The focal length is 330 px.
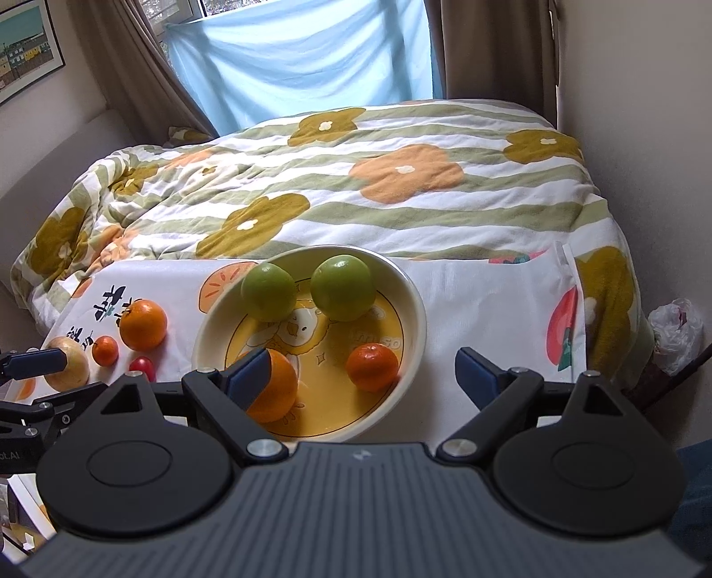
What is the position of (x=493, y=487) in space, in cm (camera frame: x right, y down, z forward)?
(2.3, 3.8, 4.6)

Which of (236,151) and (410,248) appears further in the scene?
(236,151)

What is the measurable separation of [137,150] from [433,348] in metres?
1.71

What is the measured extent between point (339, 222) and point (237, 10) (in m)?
1.32

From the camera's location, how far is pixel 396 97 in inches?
55.10

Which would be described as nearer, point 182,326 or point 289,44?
point 182,326

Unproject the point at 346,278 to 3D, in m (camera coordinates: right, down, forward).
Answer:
(-0.011, 0.004, 0.266)

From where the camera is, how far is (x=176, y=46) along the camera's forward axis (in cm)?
123.7

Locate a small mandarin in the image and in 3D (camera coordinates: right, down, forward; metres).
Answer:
(372, 367), at (0.009, 0.065, 0.223)

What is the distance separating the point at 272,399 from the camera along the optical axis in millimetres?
204

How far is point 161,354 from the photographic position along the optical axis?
1.023 ft

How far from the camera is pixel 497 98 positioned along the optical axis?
1.16 metres

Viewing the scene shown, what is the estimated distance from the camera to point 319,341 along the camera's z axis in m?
0.28

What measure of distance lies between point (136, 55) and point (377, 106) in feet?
4.33

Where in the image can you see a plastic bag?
(677,329)

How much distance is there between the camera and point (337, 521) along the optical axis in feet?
0.13

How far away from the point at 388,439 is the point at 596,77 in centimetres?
111.4

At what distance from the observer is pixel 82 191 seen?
0.85 m

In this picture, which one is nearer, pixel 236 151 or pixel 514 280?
pixel 514 280
